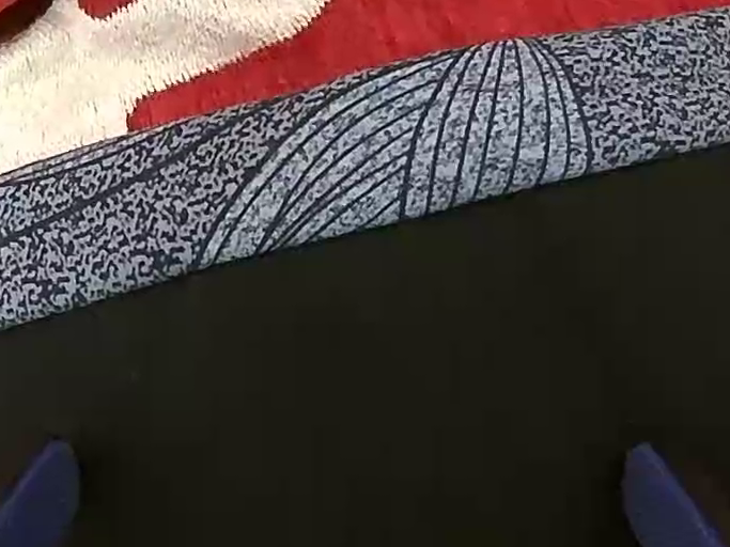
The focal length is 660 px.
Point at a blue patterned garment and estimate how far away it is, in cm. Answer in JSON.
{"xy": [434, 134], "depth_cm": 13.0}
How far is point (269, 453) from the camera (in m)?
0.12
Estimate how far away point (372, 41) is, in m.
0.15
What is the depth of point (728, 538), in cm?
7.3
